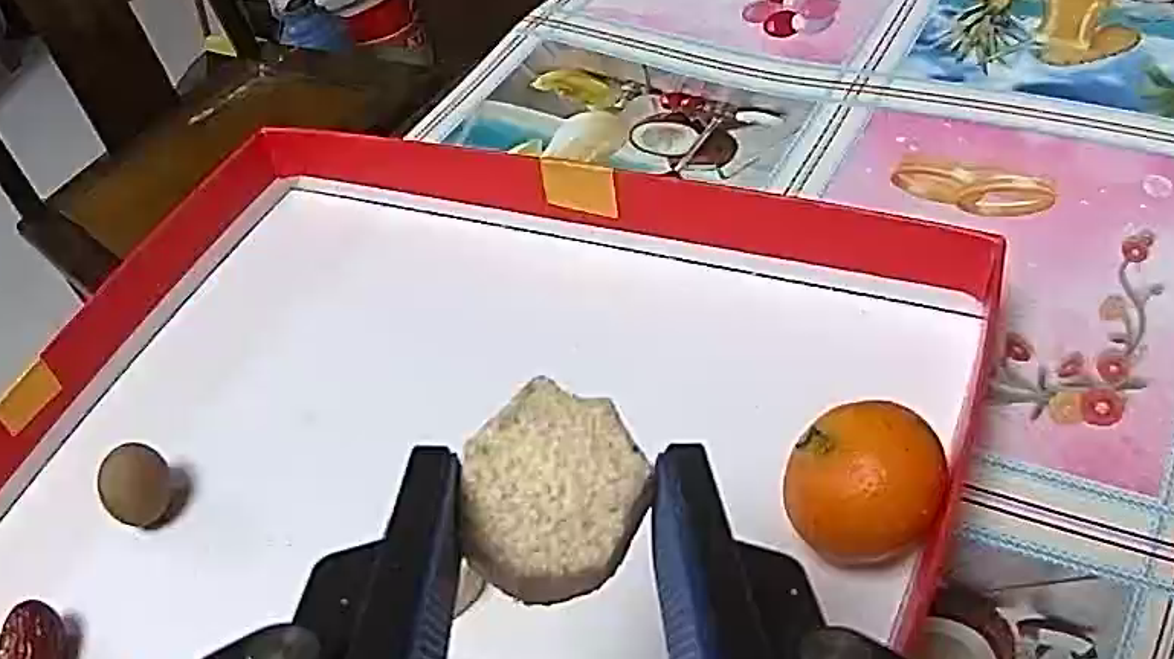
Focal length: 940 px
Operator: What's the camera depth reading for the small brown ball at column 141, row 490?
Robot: 23.3 cm
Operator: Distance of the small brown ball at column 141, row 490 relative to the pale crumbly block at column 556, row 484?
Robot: 16.7 cm
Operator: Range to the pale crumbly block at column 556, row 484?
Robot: 11.5 cm
